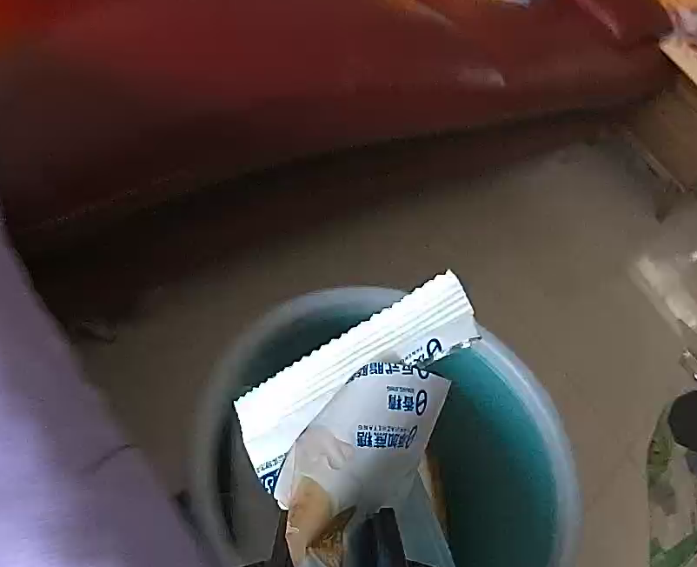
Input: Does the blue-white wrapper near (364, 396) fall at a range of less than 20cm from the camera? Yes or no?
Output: yes
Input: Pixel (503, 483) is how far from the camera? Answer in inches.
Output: Depth: 13.5in.
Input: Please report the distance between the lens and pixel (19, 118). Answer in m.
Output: It's roughly 0.378m from the lens.
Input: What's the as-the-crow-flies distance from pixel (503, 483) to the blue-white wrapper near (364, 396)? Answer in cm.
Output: About 28.1cm.
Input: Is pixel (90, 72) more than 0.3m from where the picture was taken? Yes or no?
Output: yes
